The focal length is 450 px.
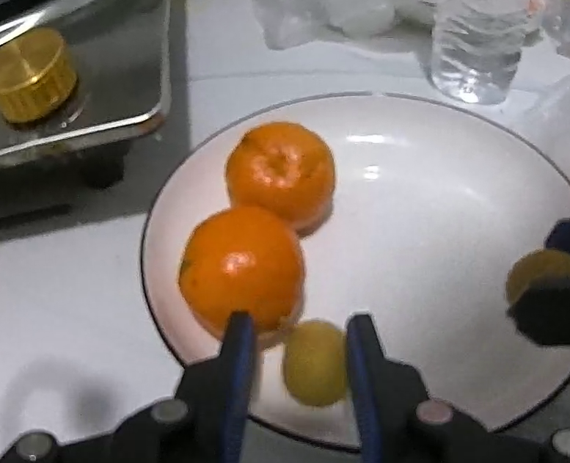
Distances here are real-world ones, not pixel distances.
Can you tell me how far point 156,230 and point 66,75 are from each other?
7.4 centimetres

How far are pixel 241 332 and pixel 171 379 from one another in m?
0.060

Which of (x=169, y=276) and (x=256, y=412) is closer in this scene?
(x=256, y=412)

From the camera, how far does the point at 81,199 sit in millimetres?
229

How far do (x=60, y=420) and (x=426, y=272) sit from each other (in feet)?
0.500

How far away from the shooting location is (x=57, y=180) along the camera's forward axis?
0.209 m

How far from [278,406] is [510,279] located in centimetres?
7.6

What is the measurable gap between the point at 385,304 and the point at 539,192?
0.088 meters

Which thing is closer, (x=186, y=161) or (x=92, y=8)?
(x=186, y=161)

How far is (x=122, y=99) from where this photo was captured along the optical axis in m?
0.167

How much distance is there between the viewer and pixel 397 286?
0.168 metres

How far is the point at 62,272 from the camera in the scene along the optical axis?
0.193 meters

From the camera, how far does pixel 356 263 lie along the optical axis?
0.178 metres

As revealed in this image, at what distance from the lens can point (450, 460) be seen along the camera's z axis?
0.065 m

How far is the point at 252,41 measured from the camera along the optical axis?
1.212ft

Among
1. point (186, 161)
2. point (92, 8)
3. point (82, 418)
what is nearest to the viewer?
point (82, 418)

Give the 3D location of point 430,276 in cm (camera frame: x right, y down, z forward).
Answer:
(5.7, 1.8, 17.0)

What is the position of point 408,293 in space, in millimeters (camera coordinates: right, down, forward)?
(47, 24, 166)

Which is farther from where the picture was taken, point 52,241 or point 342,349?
point 52,241

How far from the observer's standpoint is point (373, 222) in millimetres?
192

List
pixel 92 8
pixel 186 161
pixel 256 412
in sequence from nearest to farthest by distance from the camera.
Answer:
pixel 256 412
pixel 186 161
pixel 92 8

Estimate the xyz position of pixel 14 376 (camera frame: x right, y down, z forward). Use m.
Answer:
(-0.111, 0.060, 0.154)

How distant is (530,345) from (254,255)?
0.100 metres
